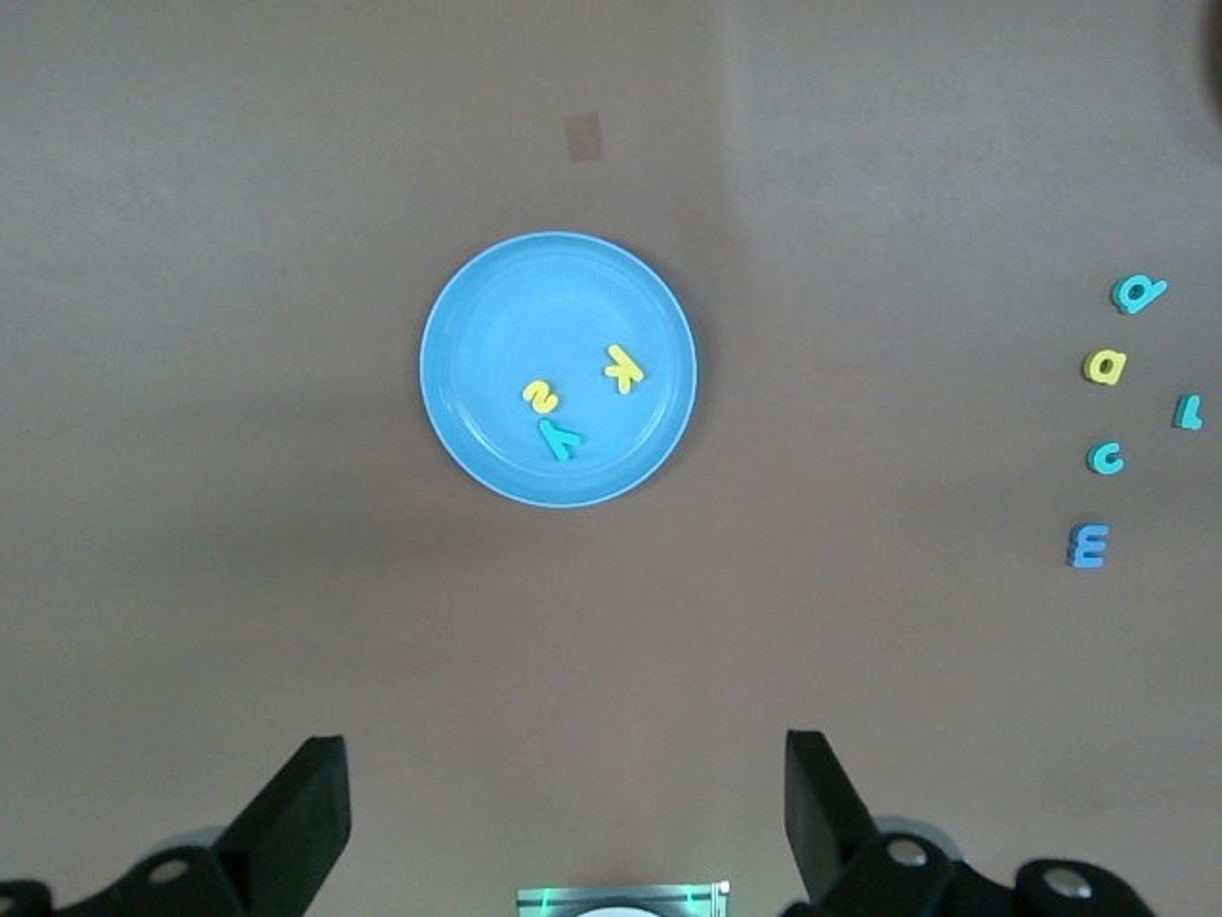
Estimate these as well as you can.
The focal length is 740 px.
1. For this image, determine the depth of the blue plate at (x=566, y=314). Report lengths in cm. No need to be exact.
54 cm or so.
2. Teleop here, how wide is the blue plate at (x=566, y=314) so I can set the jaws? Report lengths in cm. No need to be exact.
20 cm or so.
